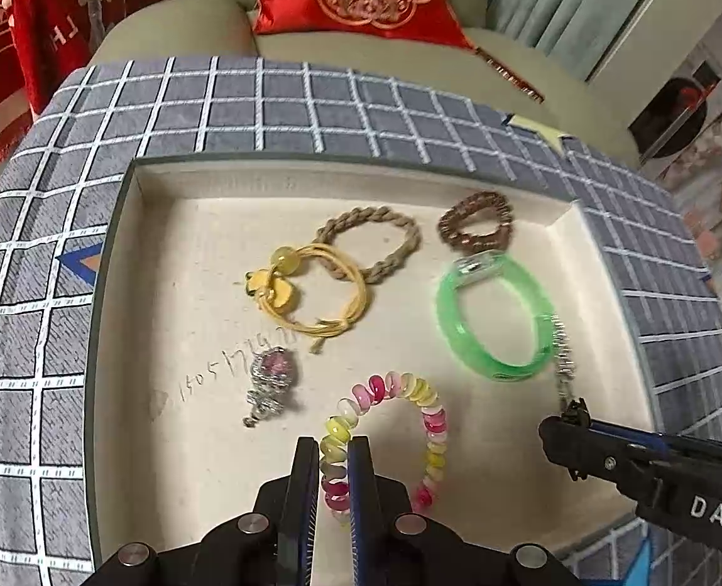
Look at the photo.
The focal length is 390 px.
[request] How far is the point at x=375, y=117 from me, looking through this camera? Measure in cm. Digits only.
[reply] 29.0
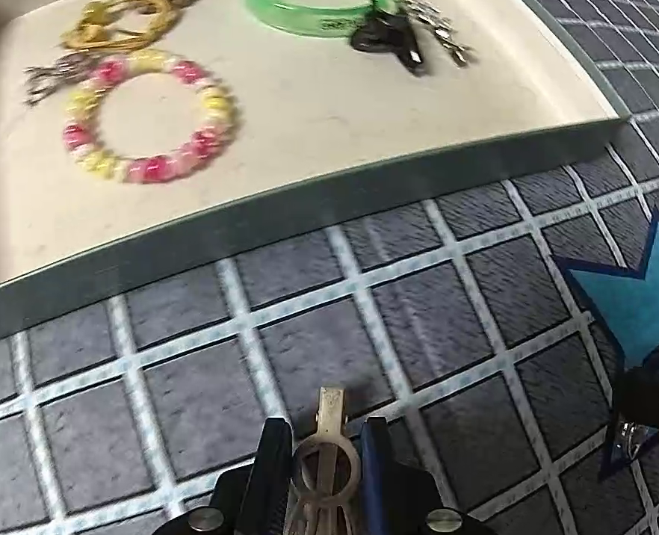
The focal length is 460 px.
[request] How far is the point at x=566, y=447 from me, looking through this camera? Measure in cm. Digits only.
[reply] 14.0
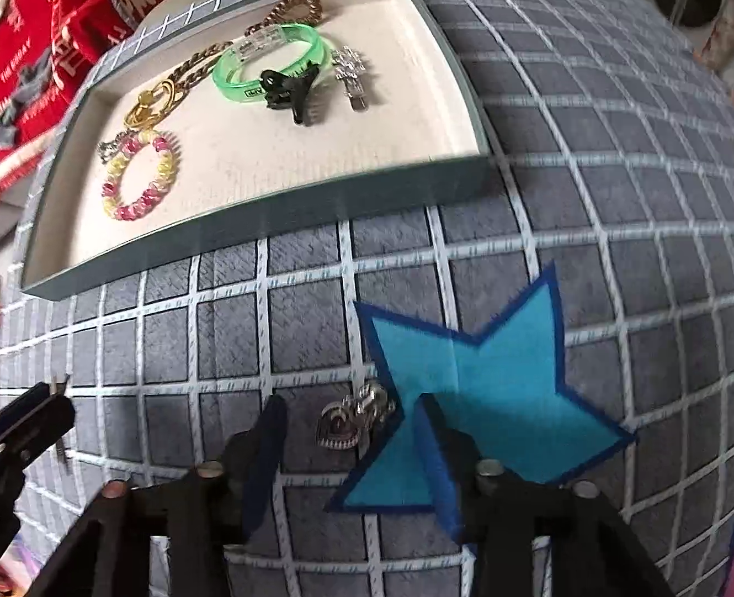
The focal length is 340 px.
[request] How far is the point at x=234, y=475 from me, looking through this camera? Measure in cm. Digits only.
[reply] 7.2
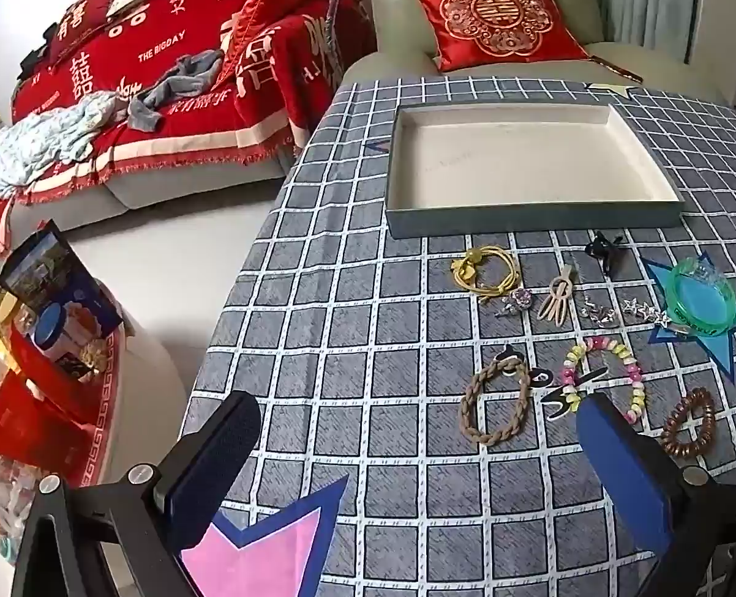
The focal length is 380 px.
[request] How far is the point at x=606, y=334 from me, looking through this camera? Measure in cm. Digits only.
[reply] 24.6
